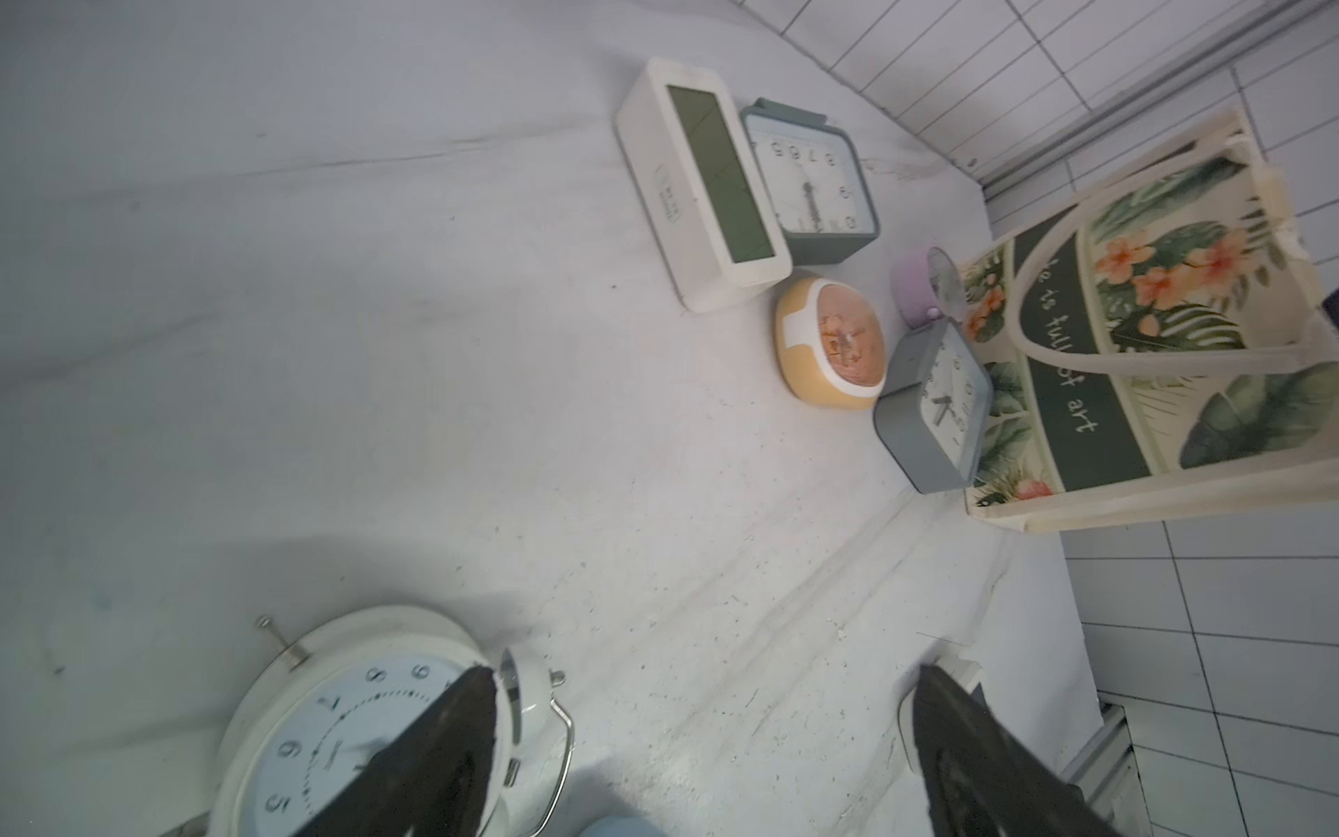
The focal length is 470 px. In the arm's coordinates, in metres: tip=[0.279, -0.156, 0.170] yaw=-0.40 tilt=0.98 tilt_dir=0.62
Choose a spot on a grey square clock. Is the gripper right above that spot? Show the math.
Grey square clock: at (935, 406)
Where the gripper would land: (486, 633)
Gap right in the picture ≈ 0.341 m
Gap up in the picture ≈ 0.158 m
Picture right, in the arm's axes = (cos(yaw), sin(yaw)) = (cos(-0.40), sin(-0.40)) = (0.921, -0.389)
Picture up, in the arm's axes = (-sin(yaw), cos(yaw)) = (0.389, 0.921)
Move = gap right × picture right + gap up × picture up = 0.341 × (0.921, -0.389) + 0.158 × (0.389, 0.921) = (0.376, 0.013) m
Goal = tip + move = (0.279, -0.156) + (0.376, 0.013) = (0.655, -0.143) m
Distance to move = √(0.376² + 0.013²) = 0.376 m
Lined up (within 0.02 m)? 0.376 ≥ 0.02, so no
